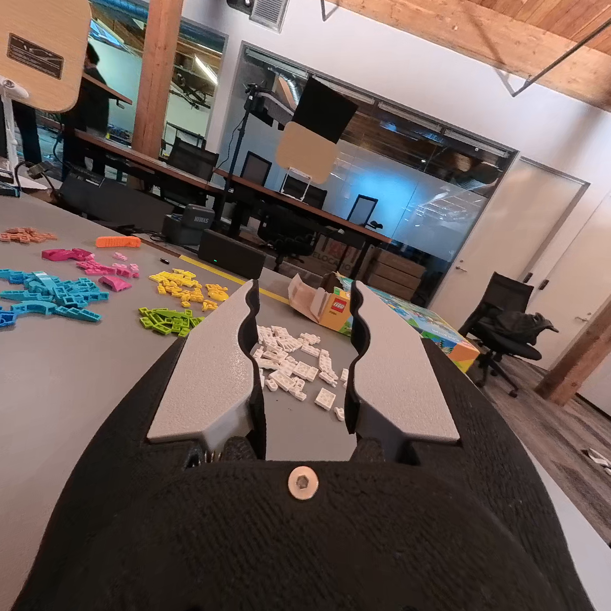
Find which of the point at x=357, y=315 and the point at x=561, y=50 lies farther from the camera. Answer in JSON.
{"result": "point at x=561, y=50"}
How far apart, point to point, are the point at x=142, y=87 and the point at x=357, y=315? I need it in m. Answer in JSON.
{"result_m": 3.33}
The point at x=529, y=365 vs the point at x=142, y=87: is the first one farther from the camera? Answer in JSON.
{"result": true}
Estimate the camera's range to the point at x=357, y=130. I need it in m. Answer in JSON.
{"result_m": 3.46}
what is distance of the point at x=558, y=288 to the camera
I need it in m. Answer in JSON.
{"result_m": 3.60}
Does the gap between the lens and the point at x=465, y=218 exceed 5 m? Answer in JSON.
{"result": false}
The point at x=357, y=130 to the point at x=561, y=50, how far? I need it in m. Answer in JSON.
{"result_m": 2.21}
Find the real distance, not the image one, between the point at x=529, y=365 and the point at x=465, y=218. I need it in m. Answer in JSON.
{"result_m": 2.38}
